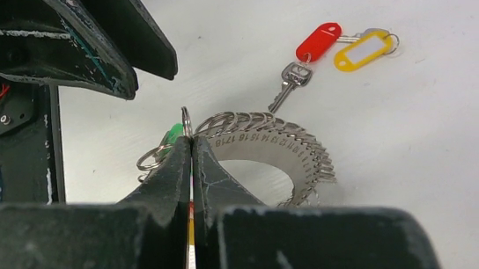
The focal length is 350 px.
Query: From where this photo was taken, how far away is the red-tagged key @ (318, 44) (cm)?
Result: 30.1 cm or so.
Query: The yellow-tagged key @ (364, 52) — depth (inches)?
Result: Its depth is about 11.1 in.
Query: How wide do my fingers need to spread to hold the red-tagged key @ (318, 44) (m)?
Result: I'd say 0.022 m.
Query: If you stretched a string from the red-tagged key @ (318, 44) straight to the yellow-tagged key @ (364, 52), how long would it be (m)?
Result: It's about 0.038 m.
